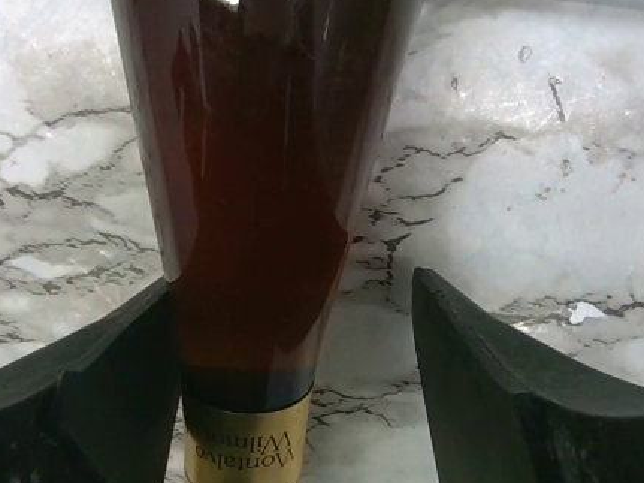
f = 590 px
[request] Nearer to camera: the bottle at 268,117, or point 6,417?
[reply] point 6,417
